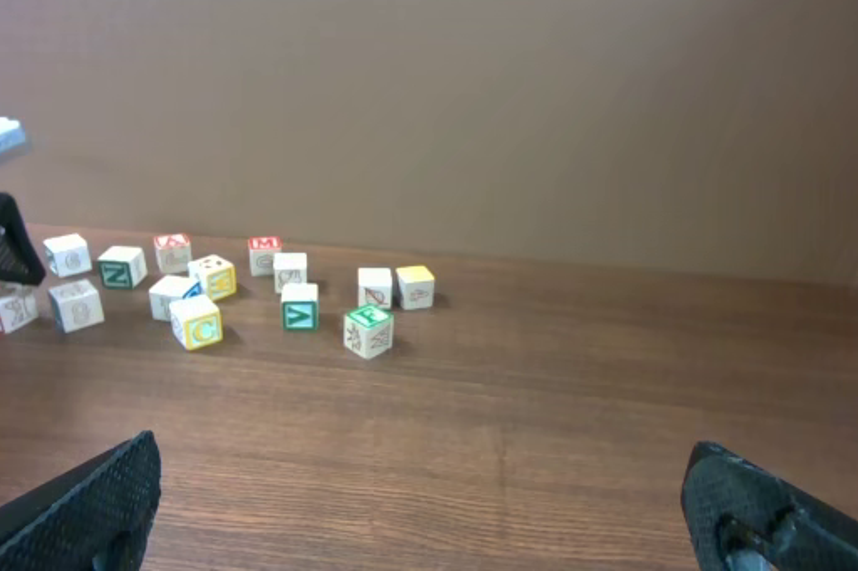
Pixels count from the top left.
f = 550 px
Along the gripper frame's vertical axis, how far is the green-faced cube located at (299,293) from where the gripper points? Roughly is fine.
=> 6 inches down.
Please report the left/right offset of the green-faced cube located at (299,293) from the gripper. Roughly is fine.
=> 4 inches to the left.
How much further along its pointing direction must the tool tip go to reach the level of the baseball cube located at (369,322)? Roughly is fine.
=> 12 inches.
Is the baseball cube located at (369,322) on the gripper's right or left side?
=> Left.
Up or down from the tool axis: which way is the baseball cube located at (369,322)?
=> Down.
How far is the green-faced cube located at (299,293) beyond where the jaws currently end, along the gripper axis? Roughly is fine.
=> 14 inches.
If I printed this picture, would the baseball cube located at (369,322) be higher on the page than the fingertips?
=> Yes.
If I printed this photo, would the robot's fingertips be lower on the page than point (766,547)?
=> No.
